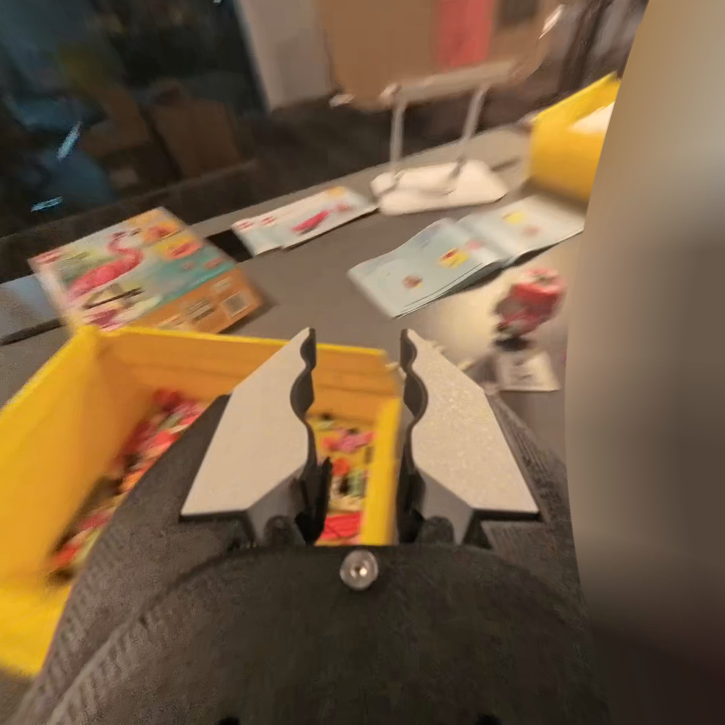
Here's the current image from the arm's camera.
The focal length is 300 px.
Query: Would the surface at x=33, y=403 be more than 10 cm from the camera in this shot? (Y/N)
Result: Y
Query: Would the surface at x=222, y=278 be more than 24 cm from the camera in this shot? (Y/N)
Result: Y
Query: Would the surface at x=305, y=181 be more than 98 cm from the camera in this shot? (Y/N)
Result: Y
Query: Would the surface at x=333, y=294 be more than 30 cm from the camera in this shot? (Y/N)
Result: Y
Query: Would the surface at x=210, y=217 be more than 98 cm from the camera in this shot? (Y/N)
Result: Y
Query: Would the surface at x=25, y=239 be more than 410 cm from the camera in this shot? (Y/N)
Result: N
